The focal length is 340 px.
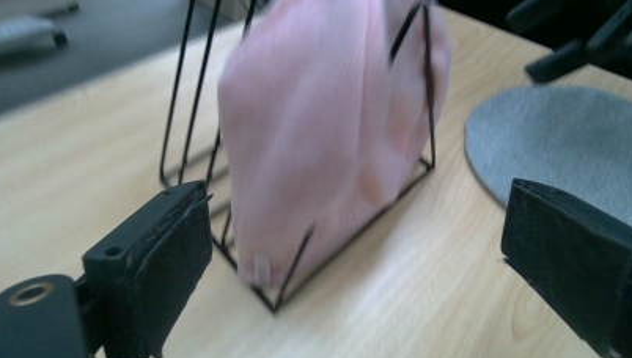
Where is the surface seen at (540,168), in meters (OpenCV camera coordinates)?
(0.208, -0.010, 0.313)

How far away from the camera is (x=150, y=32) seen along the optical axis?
1588 millimetres

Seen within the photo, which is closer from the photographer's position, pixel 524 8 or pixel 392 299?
pixel 392 299

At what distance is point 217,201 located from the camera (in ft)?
0.95

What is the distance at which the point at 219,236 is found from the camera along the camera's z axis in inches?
10.55

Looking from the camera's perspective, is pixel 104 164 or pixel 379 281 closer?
pixel 379 281

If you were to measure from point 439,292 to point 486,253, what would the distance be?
0.05 metres

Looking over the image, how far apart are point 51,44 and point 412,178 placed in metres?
1.81

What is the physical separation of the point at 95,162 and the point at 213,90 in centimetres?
14.1

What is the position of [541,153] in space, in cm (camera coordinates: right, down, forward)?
(21.9, -2.5, 32.6)

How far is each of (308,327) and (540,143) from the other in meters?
0.28

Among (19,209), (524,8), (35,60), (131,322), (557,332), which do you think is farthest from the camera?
(35,60)

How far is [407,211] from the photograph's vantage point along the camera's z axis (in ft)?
0.94

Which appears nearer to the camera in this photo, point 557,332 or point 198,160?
point 557,332

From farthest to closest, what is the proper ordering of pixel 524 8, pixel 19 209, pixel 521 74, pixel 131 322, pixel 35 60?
1. pixel 35 60
2. pixel 521 74
3. pixel 524 8
4. pixel 19 209
5. pixel 131 322

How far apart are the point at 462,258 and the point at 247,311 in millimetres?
164

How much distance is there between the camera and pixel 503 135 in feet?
1.11

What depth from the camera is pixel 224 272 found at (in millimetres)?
249

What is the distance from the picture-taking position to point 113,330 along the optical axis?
65mm

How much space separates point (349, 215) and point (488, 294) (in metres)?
0.12

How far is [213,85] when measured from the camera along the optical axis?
0.39m

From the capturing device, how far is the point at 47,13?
1654mm

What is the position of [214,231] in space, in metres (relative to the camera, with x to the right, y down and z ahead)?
(-0.080, 0.042, 0.270)
